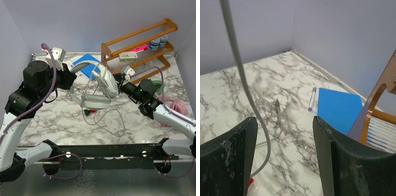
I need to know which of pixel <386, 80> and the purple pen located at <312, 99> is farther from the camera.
That would be the purple pen located at <312, 99>.
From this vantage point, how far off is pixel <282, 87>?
Maybe 25.3 inches.
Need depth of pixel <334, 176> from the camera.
It's about 3.1 inches away.
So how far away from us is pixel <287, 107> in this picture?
It's roughly 22.5 inches from the lens.
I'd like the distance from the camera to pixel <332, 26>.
Approximately 26.1 inches.
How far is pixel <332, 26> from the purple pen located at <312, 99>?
Roughly 11.8 inches.
